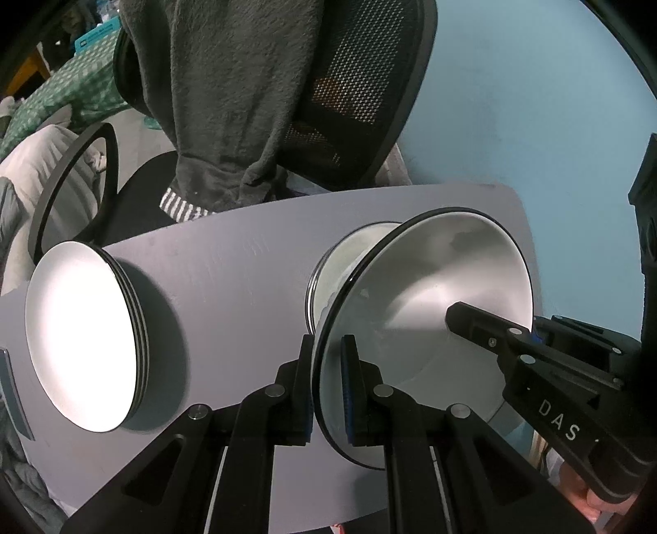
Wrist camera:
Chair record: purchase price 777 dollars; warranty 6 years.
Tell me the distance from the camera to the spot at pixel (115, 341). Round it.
Around 13 centimeters
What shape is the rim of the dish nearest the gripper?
Its rim is round.
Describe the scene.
A black gripper reaches over a pale table holding white dishes with dark rims. A black mesh-backed chair with a dark grey cloth draped over it stands behind the table. A light blue surface fills the upper right, and a green patterned fabric is visible in the upper left.
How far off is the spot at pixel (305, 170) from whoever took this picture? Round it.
Around 34 centimeters
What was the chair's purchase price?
The chair's purchase price was 777 dollars.
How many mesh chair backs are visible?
Just one.
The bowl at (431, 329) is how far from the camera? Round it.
Around 15 centimeters
